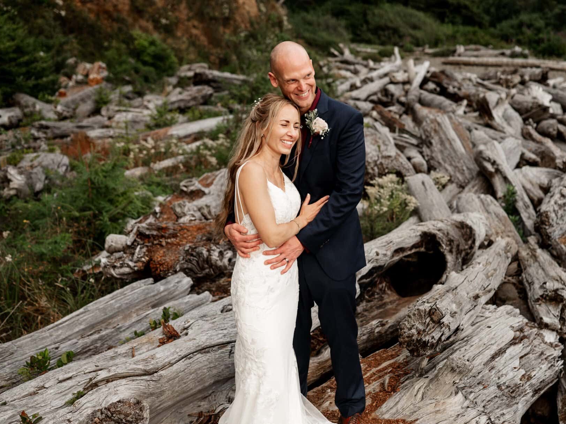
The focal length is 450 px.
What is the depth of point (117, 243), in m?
5.20
